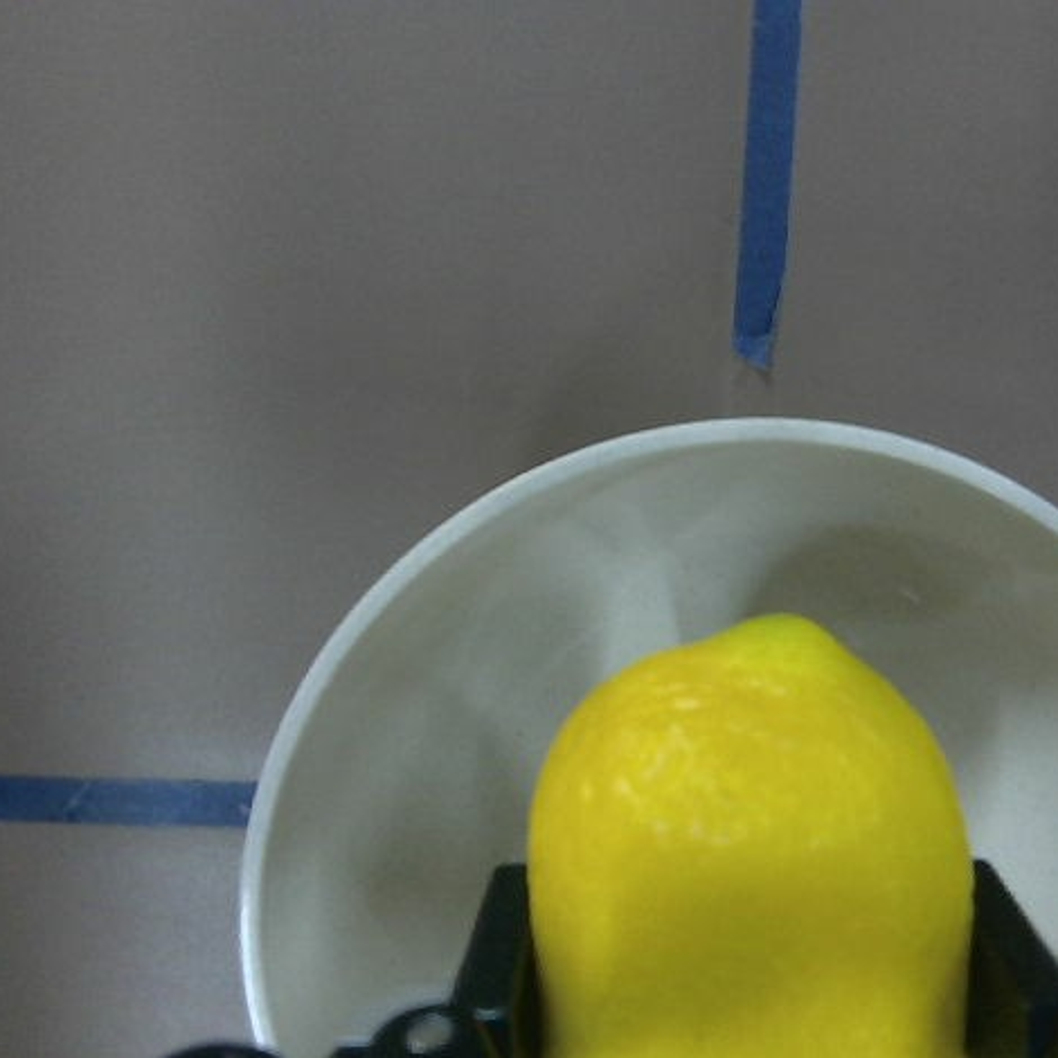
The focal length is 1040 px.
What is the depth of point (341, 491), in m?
0.213
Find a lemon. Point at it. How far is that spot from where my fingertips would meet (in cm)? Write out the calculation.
Where the fingertips would meet: pixel (741, 922), depth ≈ 16.0 cm
Lemon: pixel (750, 863), depth ≈ 14.0 cm
Ahead = object depth - fingertip depth = 14.0 - 16.0 = -2.0 cm
Right of the fingertips ≈ 0.0 cm
Down from the fingertips ≈ -1.5 cm
Total distance = sqrt(ahead^2 + right^2 + down^2) = sqrt((-2.0)^2 + 0.0^2 + (-1.5)^2) = 2.5 cm
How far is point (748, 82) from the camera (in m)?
0.208
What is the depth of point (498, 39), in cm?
20.6
